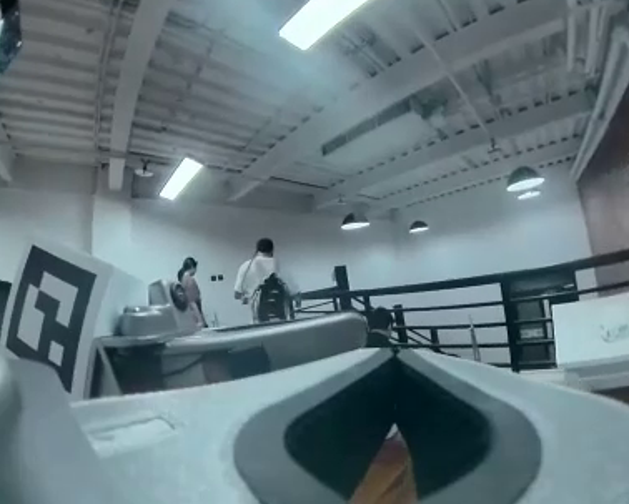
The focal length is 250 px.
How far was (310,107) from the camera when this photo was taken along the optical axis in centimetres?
259.2

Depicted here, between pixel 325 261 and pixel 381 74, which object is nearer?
pixel 381 74

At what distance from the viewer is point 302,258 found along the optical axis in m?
5.472

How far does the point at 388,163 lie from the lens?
412.8 cm

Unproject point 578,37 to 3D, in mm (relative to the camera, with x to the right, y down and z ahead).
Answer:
(2163, -1923, 900)

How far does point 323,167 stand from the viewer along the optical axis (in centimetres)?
430.0

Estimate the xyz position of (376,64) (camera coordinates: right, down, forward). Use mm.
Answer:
(473, -1736, 1901)

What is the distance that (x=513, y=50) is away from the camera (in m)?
1.415

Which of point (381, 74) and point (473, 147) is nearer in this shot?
point (381, 74)

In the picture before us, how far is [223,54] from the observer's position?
1764 mm

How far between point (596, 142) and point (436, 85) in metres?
2.857

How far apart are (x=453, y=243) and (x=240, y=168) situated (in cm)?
561.9

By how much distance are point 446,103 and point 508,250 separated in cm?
495.8

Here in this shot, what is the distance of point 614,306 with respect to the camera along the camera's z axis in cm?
67.9

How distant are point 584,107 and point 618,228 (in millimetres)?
1949

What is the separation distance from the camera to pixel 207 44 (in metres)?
1.636

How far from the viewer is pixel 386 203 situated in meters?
6.318

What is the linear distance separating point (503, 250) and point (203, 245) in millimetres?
6757

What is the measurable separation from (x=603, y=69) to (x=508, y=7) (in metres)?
1.337

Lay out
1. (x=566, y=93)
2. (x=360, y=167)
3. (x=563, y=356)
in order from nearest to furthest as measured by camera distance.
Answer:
1. (x=563, y=356)
2. (x=566, y=93)
3. (x=360, y=167)

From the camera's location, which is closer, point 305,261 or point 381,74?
point 381,74

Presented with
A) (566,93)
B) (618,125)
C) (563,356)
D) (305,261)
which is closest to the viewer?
(563,356)

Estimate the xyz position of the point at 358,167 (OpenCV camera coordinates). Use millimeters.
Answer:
(751, -1540, 4362)
